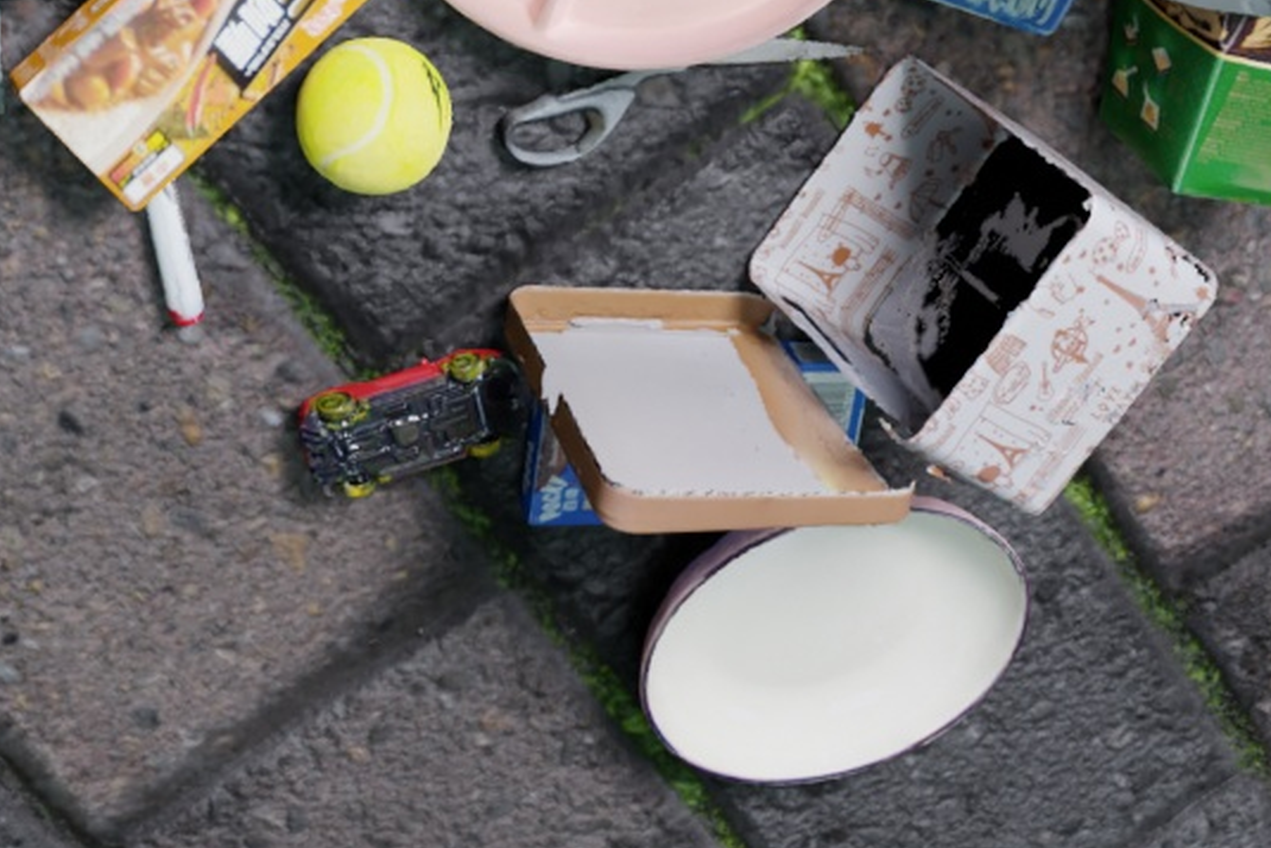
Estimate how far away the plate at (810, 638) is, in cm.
104.9
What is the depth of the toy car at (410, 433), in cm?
98.8
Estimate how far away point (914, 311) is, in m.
0.861
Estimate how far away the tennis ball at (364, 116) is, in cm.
91.4
